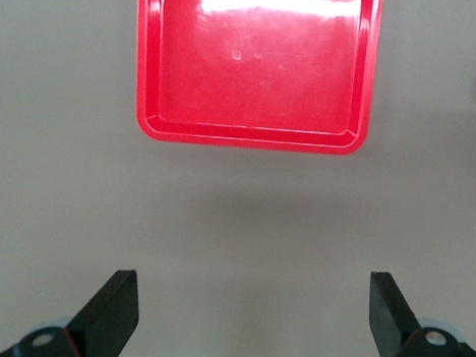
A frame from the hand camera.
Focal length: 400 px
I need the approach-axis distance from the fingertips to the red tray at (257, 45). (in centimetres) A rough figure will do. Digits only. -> 42
